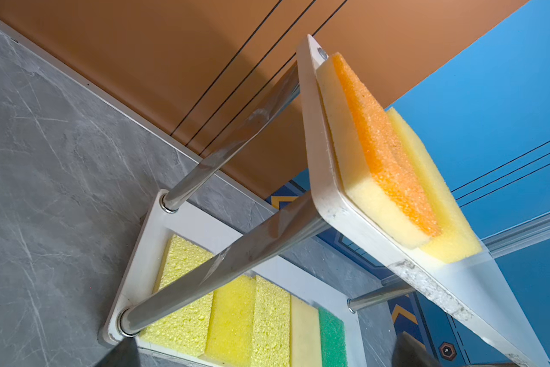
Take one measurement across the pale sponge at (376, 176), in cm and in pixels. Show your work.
True size ~ 12.9 cm
Edge pixels: (322, 64), (412, 248)
Apparent size = sqrt((412 - 322)**2 + (248 - 64)**2) = 205 px
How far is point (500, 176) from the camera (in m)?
0.688
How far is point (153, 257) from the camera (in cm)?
36.6
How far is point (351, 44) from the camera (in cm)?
48.5
